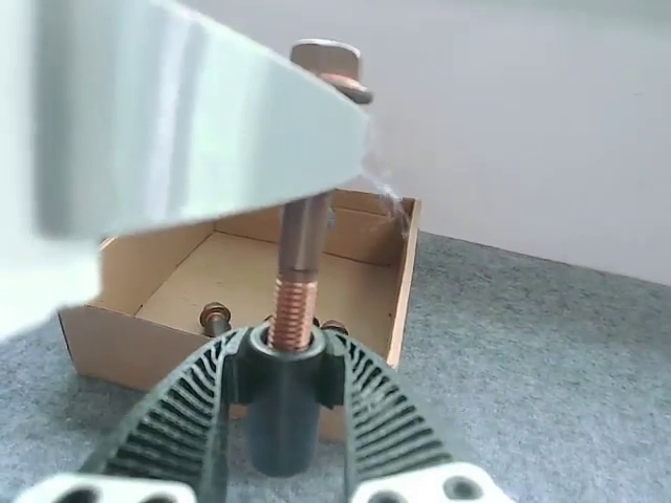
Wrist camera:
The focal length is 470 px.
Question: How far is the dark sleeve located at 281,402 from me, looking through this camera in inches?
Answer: 4.3 inches

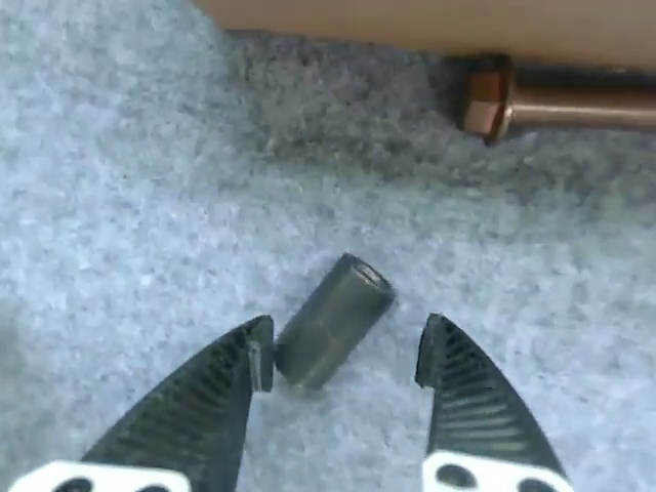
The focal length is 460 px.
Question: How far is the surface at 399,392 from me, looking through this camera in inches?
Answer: 5.5 inches

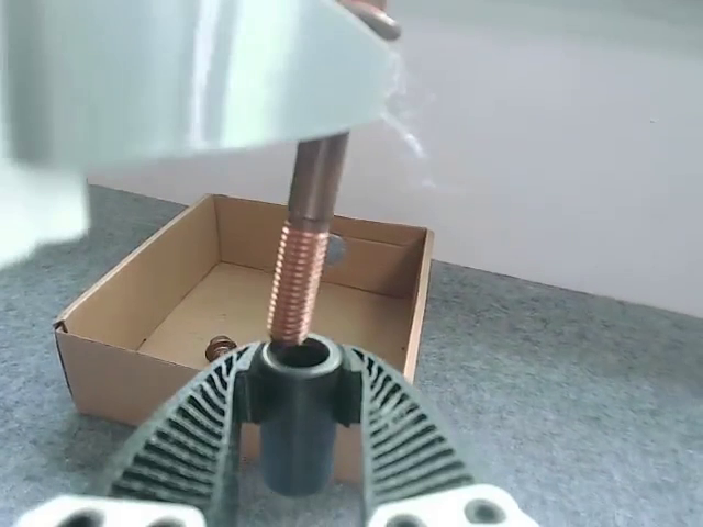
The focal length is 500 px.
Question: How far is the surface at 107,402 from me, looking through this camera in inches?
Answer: 10.8 inches

